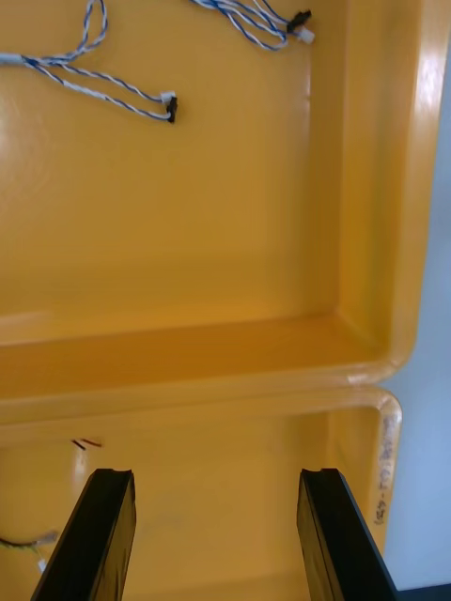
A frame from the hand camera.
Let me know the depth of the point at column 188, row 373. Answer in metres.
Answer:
roughly 0.214 metres
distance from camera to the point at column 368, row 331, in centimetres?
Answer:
roughly 23.1 centimetres
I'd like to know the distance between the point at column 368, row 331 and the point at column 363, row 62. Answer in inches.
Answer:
roughly 6.2 inches
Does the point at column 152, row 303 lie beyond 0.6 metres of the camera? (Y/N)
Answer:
N
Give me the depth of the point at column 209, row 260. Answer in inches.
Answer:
roughly 9.8 inches
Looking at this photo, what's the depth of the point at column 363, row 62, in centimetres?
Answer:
roughly 20.8 centimetres
